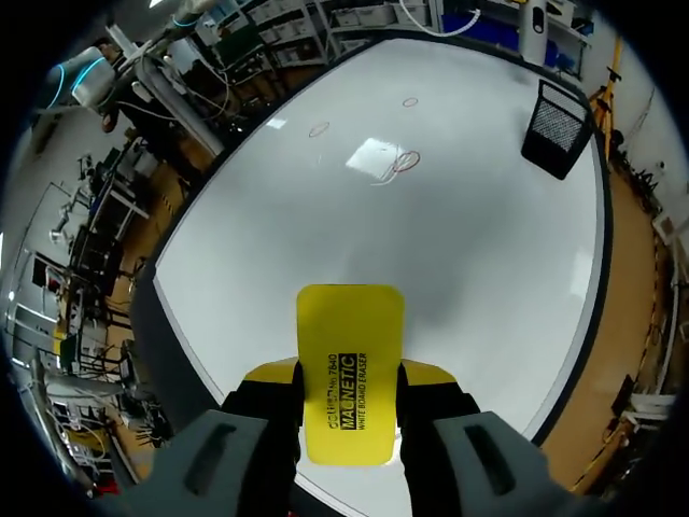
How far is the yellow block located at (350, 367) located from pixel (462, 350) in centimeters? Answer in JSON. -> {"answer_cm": 12.3}
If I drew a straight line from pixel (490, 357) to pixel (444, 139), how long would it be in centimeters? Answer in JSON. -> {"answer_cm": 25.5}
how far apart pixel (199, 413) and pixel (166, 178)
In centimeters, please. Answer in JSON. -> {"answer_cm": 337.9}
